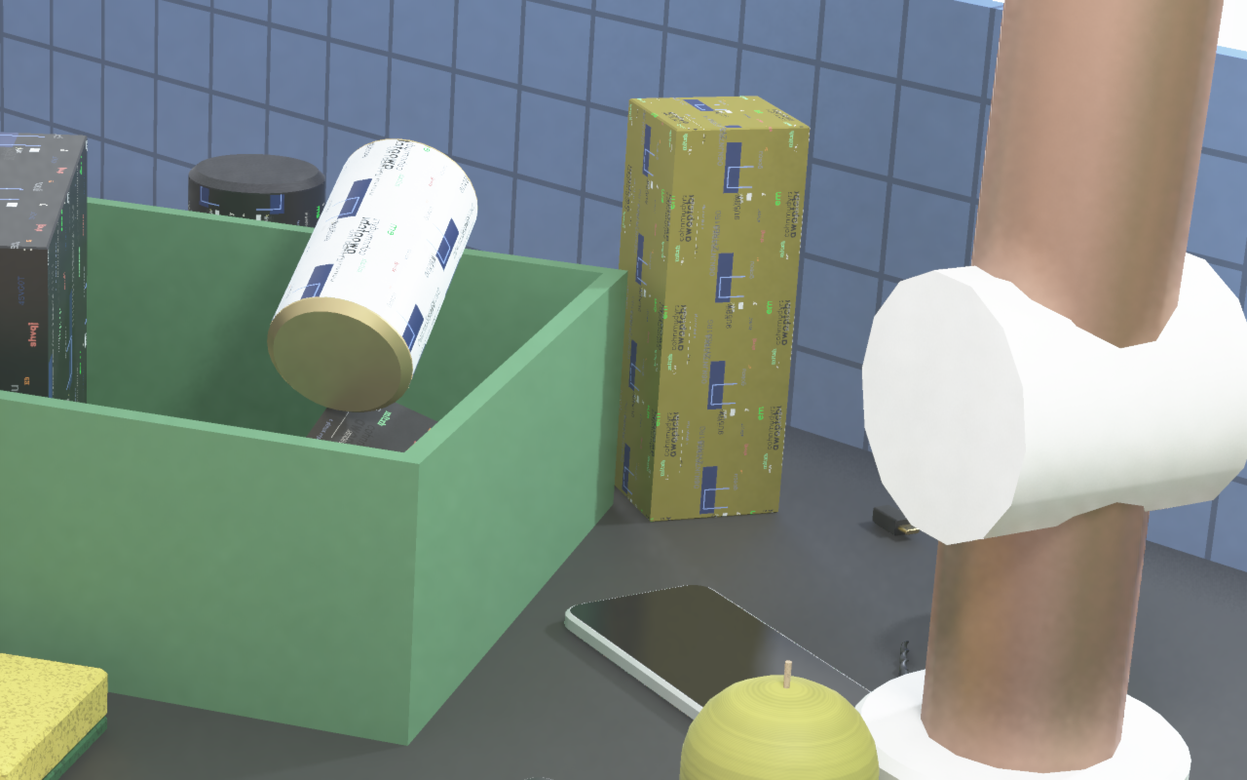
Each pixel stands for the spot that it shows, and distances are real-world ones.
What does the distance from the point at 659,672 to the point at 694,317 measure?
0.225 meters

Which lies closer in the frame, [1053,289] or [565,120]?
[1053,289]

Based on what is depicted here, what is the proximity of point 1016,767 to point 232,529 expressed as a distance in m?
0.322

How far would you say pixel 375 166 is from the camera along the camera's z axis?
1328mm

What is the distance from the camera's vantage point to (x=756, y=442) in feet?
4.703

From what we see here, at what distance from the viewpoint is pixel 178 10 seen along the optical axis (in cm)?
205.3

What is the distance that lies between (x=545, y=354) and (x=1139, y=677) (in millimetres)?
296

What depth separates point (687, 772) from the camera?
1.079 metres

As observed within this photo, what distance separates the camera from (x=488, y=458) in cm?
122.7

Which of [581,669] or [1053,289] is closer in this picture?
[1053,289]

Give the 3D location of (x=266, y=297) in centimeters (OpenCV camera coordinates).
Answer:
(-17.8, -4.6, 145.8)

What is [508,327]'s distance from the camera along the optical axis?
4.680 ft

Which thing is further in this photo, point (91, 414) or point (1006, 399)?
point (91, 414)

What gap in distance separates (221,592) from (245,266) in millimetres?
315

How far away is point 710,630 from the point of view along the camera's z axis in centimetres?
128.4

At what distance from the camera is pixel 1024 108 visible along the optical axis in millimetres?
1035

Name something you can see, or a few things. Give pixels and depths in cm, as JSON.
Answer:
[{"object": "can", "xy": [373, 276], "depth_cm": 127.3}, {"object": "box", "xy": [708, 303], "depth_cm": 140.1}]

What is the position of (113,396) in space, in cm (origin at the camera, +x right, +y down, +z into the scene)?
(-26.1, 0.3, 149.7)
